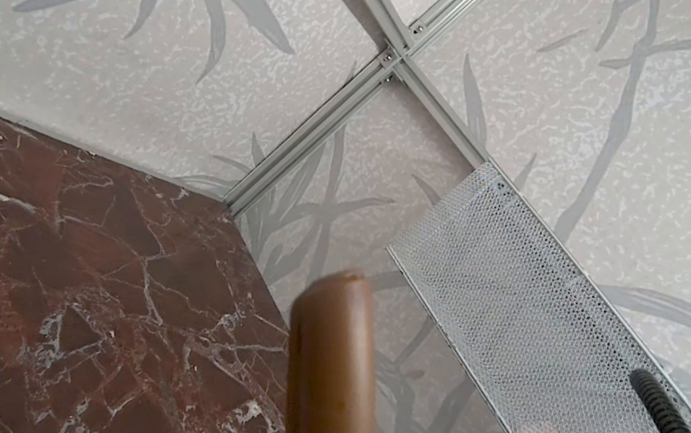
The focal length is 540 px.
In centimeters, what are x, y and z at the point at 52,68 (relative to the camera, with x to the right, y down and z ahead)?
(-32.1, -15.3, 58.5)

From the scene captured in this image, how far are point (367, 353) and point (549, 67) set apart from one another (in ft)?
2.64

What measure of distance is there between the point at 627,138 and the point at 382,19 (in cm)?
37.9

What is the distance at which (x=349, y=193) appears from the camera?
2.928 ft

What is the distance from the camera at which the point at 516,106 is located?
812 mm

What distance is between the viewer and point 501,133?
2.670ft

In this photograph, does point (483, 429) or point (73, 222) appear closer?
point (73, 222)

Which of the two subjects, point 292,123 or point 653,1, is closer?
point 653,1

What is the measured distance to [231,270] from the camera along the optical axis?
0.77 meters

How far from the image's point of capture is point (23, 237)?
474mm

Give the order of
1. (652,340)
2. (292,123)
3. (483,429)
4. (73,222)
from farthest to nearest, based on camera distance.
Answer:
(292,123) → (483,429) → (652,340) → (73,222)

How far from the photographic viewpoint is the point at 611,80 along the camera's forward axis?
76.6 centimetres

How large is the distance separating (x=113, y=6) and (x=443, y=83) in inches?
19.75

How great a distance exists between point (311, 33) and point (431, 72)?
21.9cm

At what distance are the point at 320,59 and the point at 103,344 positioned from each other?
1.664 ft

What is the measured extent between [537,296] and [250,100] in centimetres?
48.4

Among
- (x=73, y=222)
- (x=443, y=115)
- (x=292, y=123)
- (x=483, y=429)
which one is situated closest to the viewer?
(x=73, y=222)

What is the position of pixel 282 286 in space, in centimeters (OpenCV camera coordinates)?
(-10.5, 10.7, 90.8)

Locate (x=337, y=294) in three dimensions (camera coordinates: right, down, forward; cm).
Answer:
(-0.1, 1.2, 9.3)

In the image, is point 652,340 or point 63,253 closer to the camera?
point 63,253

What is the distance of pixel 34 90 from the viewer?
0.59 meters

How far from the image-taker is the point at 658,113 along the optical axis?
0.73 metres

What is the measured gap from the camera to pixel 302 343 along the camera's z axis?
0.10 meters
